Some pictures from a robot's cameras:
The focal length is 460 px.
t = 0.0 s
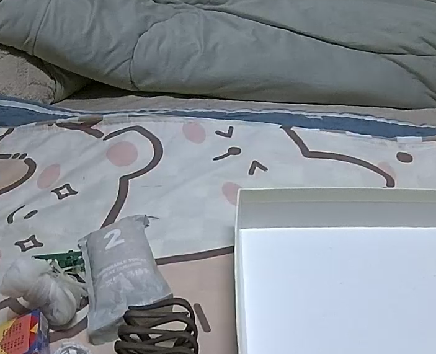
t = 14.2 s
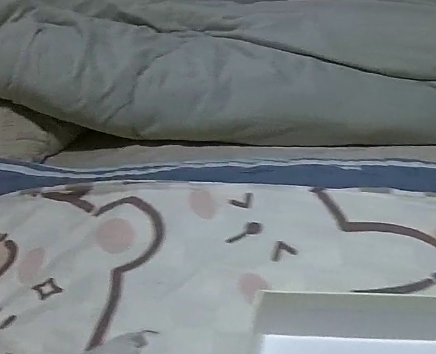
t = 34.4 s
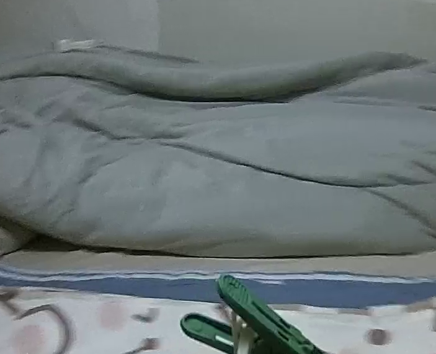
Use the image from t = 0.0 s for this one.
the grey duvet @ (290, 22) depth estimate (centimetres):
83.9
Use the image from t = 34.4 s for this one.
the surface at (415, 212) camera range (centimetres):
65.4
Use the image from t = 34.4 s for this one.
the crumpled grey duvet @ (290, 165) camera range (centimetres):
70.8
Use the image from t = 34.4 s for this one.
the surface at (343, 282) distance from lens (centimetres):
56.5
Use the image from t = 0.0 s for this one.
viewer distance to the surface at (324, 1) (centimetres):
87.5
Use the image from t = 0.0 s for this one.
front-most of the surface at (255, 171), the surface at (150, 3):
surface at (255, 171)
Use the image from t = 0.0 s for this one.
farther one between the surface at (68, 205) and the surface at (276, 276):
surface at (68, 205)
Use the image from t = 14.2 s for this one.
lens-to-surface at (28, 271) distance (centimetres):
48.3
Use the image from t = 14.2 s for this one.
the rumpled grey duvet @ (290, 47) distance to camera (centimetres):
71.3
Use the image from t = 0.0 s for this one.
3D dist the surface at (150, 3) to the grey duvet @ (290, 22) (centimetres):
28.1
